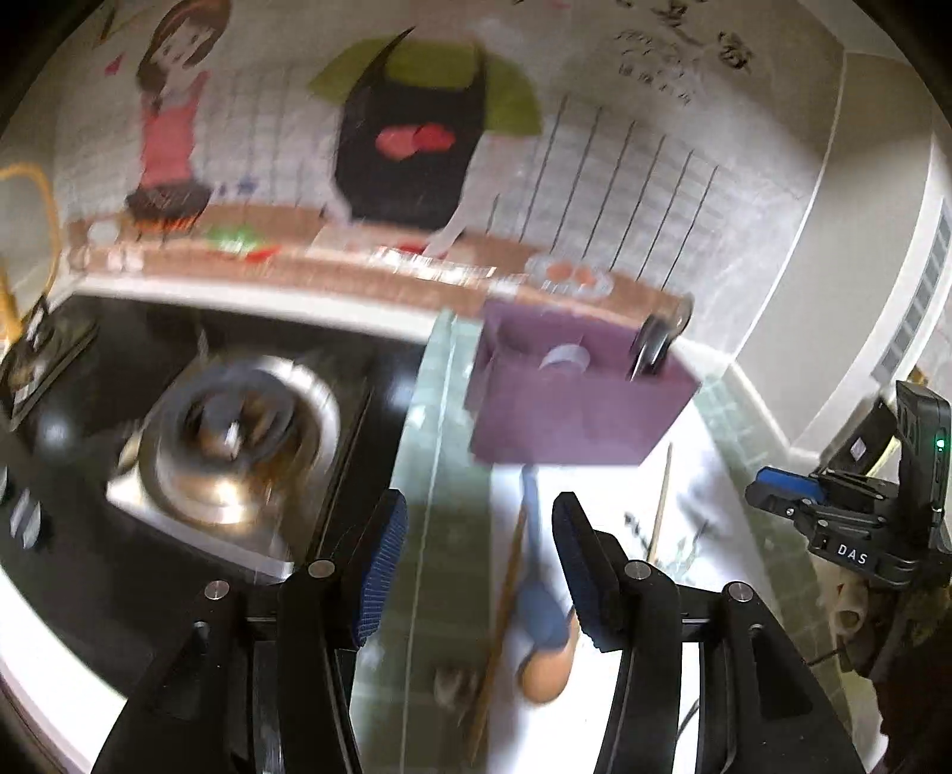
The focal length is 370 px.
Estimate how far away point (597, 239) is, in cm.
39.6
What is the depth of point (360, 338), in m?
0.380
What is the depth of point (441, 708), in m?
0.151
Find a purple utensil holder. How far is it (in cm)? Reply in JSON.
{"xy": [534, 412], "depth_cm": 26.0}
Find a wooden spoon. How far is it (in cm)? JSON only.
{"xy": [543, 673], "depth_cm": 17.8}
